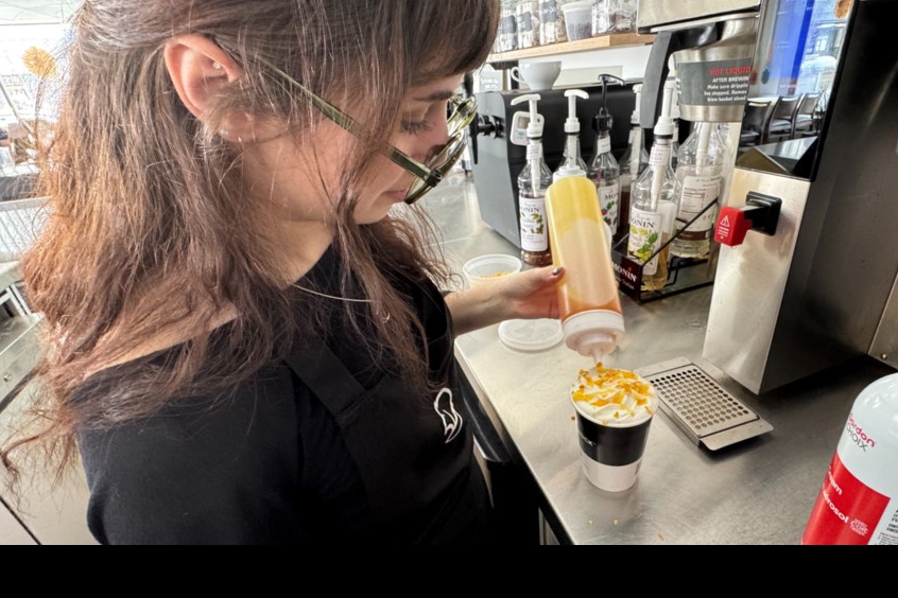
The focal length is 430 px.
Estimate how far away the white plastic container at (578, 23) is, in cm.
127.1
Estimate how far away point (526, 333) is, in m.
0.933
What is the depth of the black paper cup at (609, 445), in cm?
54.8
